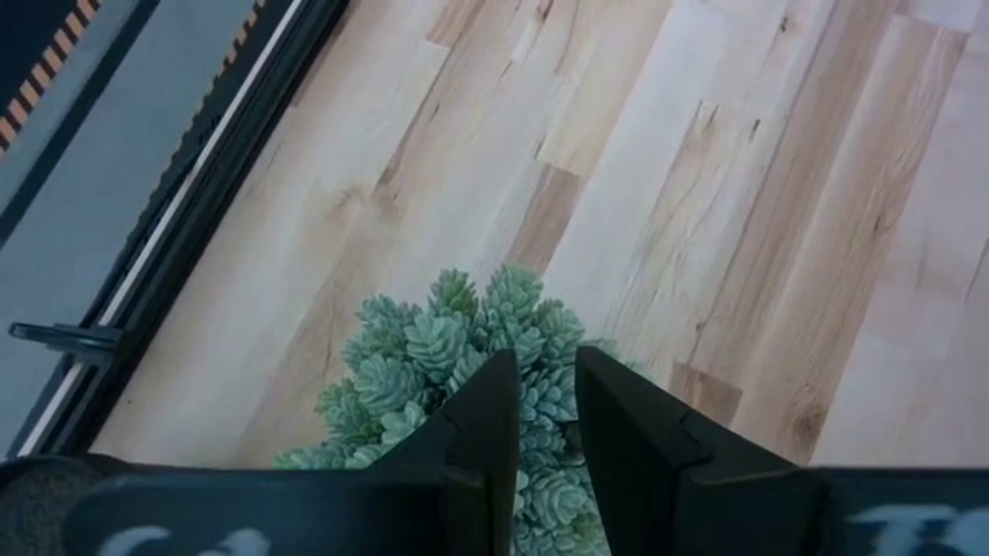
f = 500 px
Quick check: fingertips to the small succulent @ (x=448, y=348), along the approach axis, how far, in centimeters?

That'd be 6.2 centimeters.

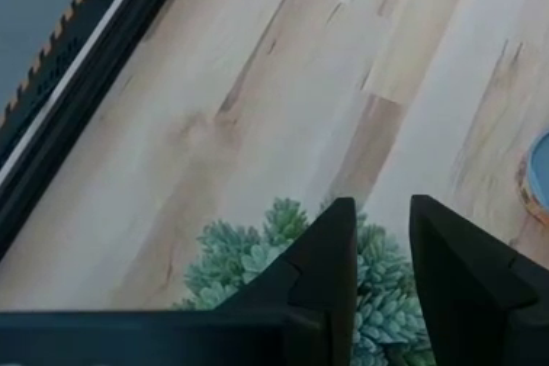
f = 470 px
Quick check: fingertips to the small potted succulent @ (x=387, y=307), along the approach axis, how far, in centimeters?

That'd be 5.9 centimeters.

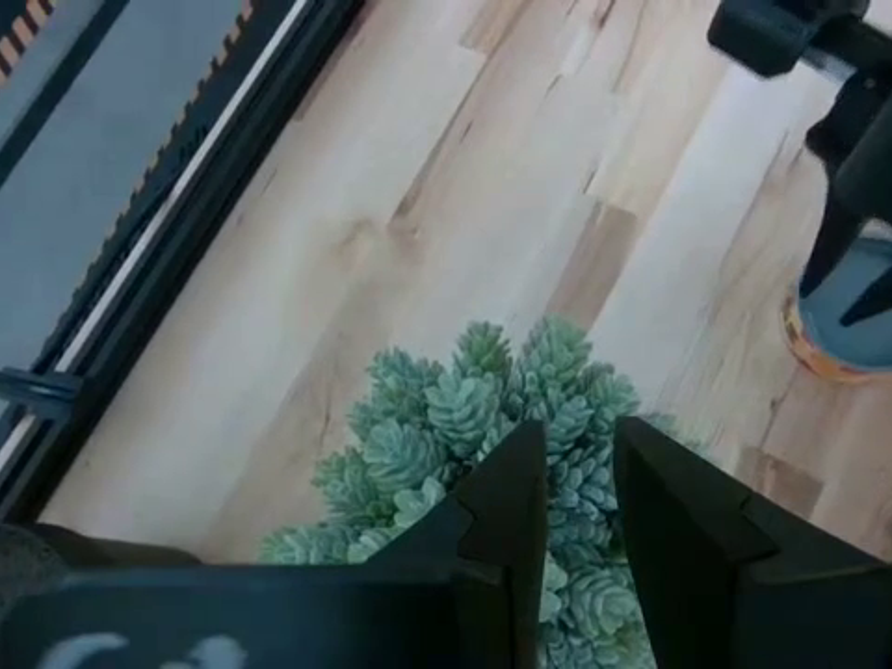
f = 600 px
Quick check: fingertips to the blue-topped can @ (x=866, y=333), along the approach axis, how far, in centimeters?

That'd be 15.4 centimeters.

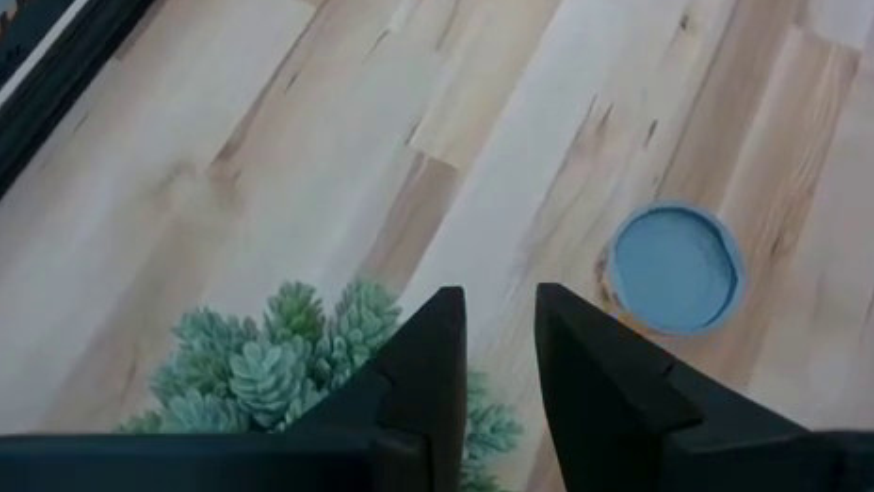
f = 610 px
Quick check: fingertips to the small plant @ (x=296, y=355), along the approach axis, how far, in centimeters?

That'd be 6.6 centimeters.

